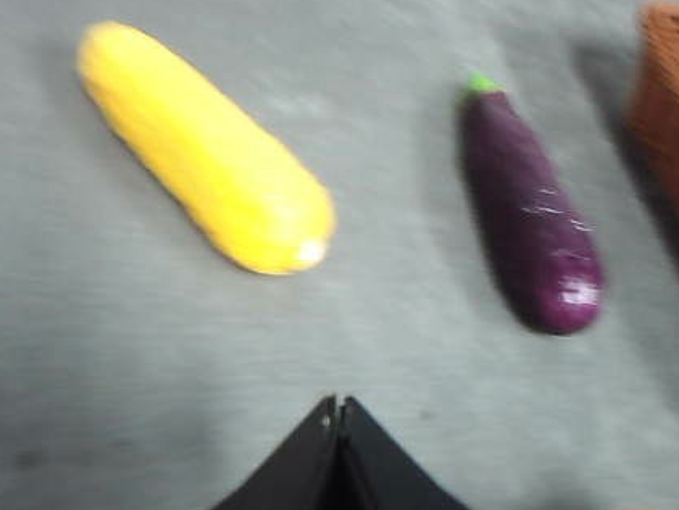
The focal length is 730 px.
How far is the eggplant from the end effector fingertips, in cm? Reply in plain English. Right now, the eggplant is 22.5 centimetres from the gripper tips.
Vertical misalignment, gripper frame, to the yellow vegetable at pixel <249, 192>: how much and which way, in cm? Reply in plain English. In the gripper's frame, the yellow vegetable at pixel <249, 192> sits relative to its pointing line, up or down, at 0.2 centimetres up.
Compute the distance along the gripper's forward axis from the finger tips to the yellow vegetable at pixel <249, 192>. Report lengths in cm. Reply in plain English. The remaining forward travel before the fingers are even with the yellow vegetable at pixel <249, 192> is 16.0 centimetres.
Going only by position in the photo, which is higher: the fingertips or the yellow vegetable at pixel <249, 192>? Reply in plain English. The yellow vegetable at pixel <249, 192> is higher in the photo.
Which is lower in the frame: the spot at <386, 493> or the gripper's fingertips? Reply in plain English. In the frame, the spot at <386, 493> appears lower than the gripper's fingertips.
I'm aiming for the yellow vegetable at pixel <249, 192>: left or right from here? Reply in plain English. In this image, the yellow vegetable at pixel <249, 192> sits on the gripper's left.
